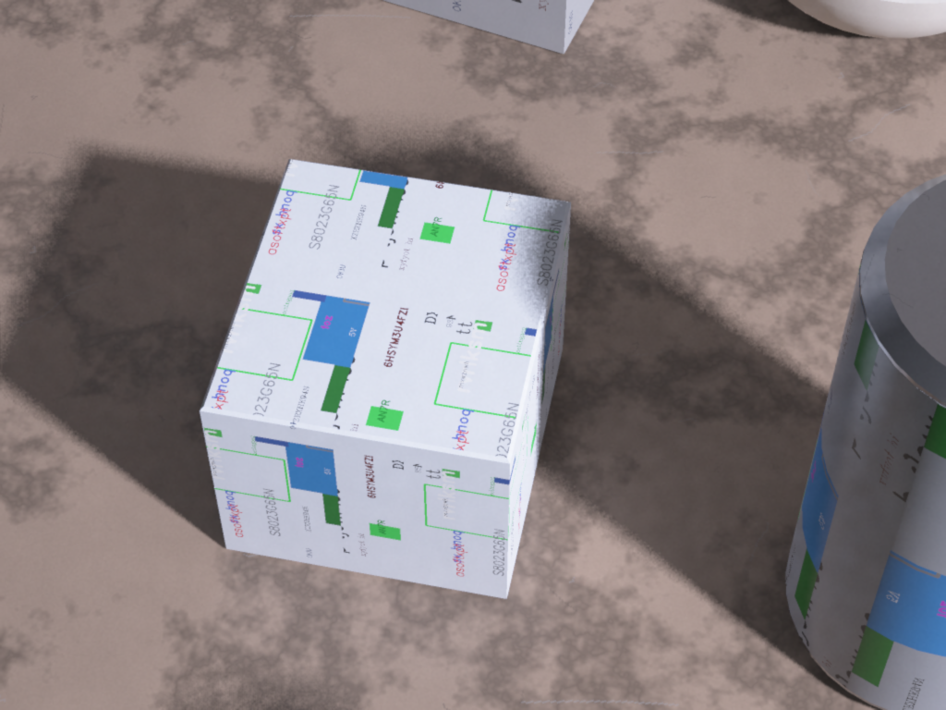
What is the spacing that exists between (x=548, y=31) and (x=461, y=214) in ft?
0.422

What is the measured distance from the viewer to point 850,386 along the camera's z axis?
389mm

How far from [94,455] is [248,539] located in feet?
0.167

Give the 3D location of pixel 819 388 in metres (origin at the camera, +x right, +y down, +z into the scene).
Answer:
(0.089, 0.009, 0.508)

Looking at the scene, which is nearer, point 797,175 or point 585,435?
point 585,435

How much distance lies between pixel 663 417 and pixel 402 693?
101mm

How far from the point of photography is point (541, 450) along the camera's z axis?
1.628 feet

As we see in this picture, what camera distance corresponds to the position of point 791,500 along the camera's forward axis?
0.487 m

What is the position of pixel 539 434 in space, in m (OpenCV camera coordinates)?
(0.016, 0.020, 0.485)

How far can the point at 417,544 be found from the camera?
0.458 metres

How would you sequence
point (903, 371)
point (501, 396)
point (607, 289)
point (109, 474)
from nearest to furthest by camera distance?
point (903, 371) < point (501, 396) < point (109, 474) < point (607, 289)

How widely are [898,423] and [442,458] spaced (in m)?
0.102

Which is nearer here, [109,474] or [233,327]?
[233,327]

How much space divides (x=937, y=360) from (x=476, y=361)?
115 mm

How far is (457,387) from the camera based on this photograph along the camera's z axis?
0.435 m

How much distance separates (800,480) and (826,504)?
7.2cm

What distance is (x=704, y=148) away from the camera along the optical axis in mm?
558

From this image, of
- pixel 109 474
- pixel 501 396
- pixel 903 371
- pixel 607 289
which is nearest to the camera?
pixel 903 371

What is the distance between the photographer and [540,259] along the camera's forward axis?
0.457 meters

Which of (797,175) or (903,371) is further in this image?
(797,175)

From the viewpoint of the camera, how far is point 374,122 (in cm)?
56.4

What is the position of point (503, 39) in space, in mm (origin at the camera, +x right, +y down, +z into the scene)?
(9, -93, 584)

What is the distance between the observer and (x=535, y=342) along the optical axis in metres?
0.442
